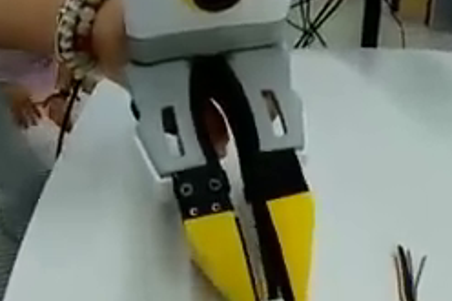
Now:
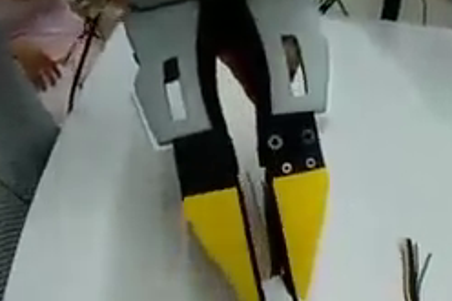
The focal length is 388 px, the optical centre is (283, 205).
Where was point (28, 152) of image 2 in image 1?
[16, 186]
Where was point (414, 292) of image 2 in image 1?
[410, 295]
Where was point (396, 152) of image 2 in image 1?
[382, 165]
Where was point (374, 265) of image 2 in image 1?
[368, 271]
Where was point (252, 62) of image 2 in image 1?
moved
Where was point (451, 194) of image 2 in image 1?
[440, 199]
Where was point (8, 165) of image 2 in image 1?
[1, 198]
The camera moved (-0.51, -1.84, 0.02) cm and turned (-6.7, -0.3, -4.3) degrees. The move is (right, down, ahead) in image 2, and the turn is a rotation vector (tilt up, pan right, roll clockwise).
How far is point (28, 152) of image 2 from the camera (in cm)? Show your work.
In image 1: (16, 186)
Lens distortion: too large to triangulate
Depth by eye ≈ 25.8 cm
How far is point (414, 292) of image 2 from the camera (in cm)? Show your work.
In image 1: (410, 295)
Lens distortion: too large to triangulate
Depth by eye ≈ 20.2 cm
